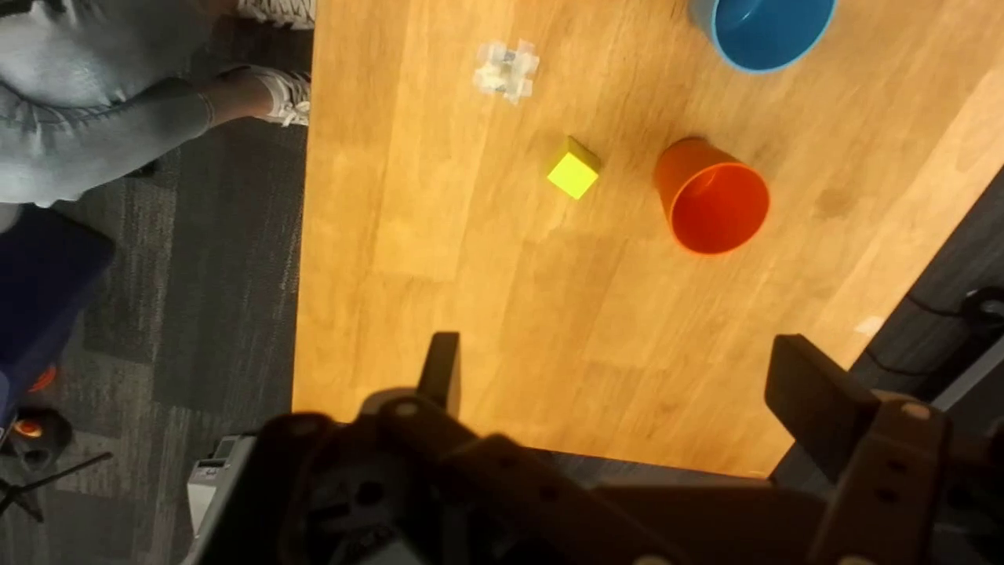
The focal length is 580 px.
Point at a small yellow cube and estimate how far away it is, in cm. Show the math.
Location: (574, 171)
Edge pixels: (560, 189), (588, 149)
Apparent span = sqrt((588 - 560)**2 + (189 - 149)**2) = 49 px
True span ~ 4.1 cm
Distance = focal length * true span / apparent span = 580 * 4.1 / 49 = 48.5 cm
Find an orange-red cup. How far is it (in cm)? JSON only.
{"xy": [711, 200], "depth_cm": 49.6}
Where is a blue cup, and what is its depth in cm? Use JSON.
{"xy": [765, 31], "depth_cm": 40.7}
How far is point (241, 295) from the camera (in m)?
1.44
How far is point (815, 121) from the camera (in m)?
0.48
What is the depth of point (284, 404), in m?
1.66
